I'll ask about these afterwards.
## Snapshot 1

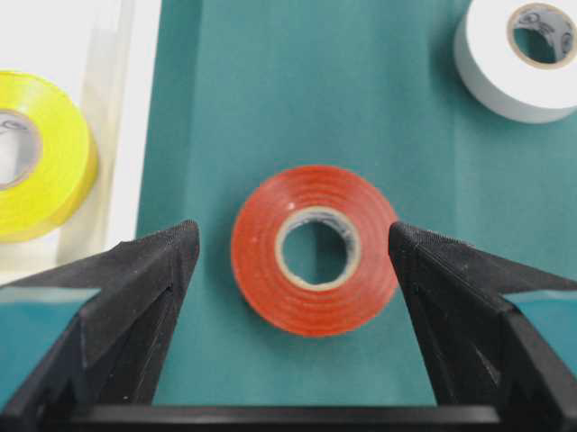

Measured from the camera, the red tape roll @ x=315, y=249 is 26 cm away.
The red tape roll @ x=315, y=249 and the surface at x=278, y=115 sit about 7 cm from each other.
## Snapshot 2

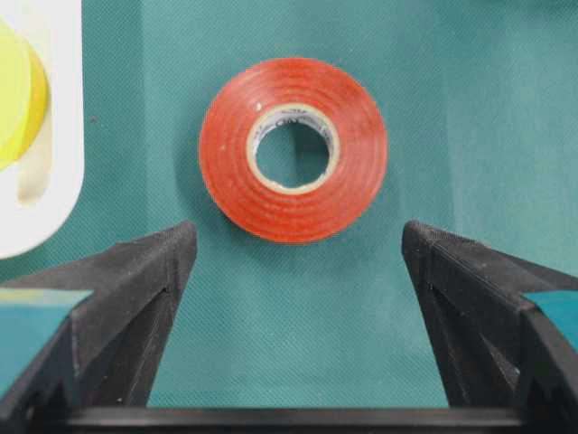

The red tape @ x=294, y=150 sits 24 cm from the camera.
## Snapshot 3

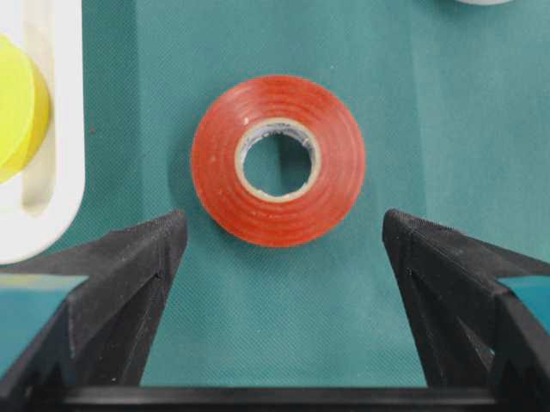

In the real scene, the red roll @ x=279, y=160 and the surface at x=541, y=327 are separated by 17 cm, point to point.
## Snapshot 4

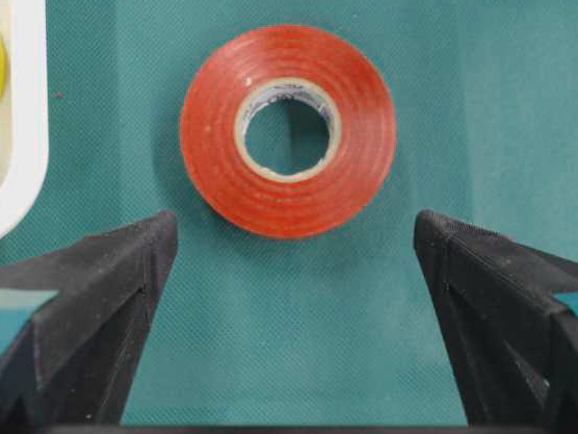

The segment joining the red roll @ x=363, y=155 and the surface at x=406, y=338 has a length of 7 cm.
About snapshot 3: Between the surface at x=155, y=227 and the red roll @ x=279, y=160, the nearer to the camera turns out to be the surface at x=155, y=227.
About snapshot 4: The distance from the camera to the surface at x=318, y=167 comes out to 23 cm.
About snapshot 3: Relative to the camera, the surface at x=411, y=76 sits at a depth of 26 cm.
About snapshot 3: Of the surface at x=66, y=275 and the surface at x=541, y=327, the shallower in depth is the surface at x=541, y=327.
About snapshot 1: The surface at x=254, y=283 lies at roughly 24 cm from the camera.
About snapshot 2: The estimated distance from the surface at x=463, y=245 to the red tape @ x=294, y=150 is 12 cm.
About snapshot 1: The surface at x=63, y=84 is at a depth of 27 cm.
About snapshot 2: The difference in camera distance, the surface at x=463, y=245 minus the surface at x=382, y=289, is -10 cm.
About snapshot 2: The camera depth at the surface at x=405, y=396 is 23 cm.
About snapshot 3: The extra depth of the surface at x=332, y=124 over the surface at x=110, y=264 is 12 cm.
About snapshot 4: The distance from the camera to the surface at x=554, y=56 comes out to 25 cm.
